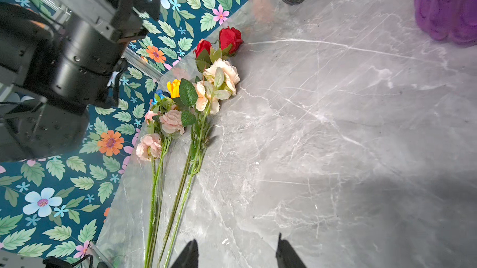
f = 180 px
Query: For alignment with the purple vase @ x=442, y=15, how much vertical motion in the tool frame does the gripper need in cm? Reply in plain English.
Result: The up/down offset of the purple vase @ x=442, y=15 from the tool axis, in the gripper's own frame, is 11.6 cm up.
Query: Estimate the distance from the camera to the purple vase @ x=442, y=15. (in cm) Reply in plain English.
Result: The distance from the camera to the purple vase @ x=442, y=15 comes out to 15.3 cm.
Query: How far should you strafe to line up with the purple vase @ x=442, y=15 in cm? Reply in plain English.
Result: The lateral offset of the purple vase @ x=442, y=15 from the gripper fingertips is 18.3 cm to the right.
